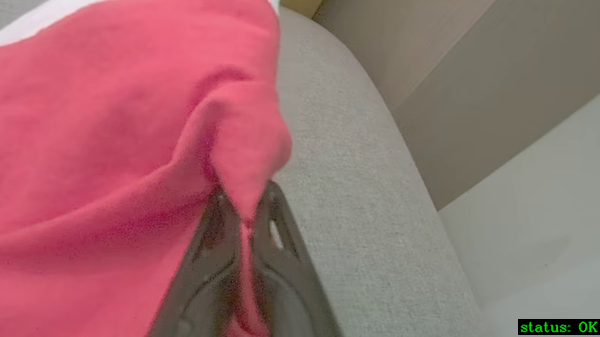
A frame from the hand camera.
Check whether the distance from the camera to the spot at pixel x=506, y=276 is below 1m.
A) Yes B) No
A) Yes
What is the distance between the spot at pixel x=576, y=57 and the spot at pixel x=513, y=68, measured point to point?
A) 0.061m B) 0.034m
A) 0.061m
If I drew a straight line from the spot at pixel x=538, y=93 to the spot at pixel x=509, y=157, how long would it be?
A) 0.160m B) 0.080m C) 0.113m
C) 0.113m
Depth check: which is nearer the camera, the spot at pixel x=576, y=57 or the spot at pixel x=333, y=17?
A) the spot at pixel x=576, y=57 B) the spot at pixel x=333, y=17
A) the spot at pixel x=576, y=57
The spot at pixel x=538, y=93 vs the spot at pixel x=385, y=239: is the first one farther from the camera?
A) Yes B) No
A) Yes
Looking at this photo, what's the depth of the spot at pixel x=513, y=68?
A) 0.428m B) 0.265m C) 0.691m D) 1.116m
A) 0.428m
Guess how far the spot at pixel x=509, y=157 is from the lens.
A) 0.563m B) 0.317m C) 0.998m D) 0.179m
A) 0.563m
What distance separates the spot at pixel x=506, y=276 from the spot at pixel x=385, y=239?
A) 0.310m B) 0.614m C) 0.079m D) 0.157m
A) 0.310m
